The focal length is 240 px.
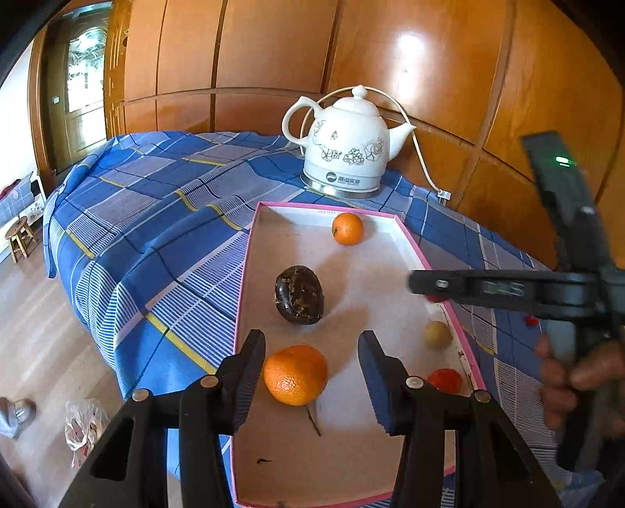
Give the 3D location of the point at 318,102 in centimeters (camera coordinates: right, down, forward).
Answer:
(1.9, -40.0, 46.4)

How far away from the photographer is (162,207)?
0.278 metres

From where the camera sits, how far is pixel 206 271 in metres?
0.229

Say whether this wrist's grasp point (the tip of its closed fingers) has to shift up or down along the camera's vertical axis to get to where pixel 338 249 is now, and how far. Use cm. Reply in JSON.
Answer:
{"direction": "up", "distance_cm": 6.2}

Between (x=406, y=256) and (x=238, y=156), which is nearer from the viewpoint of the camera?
(x=406, y=256)

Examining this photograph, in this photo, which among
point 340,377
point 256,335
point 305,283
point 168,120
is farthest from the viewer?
point 168,120

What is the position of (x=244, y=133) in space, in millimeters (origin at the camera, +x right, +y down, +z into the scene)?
(-195, -409, 606)

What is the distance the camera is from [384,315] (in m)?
0.219

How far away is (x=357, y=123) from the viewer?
320 millimetres

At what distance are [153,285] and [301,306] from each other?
14.4 centimetres

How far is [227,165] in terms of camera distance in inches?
14.96

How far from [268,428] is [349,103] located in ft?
1.427

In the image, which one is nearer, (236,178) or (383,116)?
(236,178)

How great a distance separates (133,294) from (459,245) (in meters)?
0.454

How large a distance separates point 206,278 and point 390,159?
1.184ft

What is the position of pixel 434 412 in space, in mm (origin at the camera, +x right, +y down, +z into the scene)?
(39, 44, 59)

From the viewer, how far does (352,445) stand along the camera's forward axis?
5.15 inches

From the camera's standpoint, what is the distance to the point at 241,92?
0.537 meters

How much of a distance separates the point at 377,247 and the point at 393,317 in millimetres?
108

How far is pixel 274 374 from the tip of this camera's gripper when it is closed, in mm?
33

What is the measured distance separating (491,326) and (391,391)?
0.258 meters

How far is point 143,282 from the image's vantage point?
186mm

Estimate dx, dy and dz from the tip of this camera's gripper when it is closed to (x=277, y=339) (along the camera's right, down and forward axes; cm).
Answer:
(-2.6, 1.9, 5.4)

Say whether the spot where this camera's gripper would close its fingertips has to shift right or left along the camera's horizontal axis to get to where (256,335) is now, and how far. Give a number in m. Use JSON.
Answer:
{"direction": "left", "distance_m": 0.026}

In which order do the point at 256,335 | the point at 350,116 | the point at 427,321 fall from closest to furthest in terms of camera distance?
the point at 256,335, the point at 427,321, the point at 350,116

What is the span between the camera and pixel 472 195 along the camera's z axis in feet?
1.476

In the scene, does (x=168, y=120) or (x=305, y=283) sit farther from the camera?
(x=168, y=120)
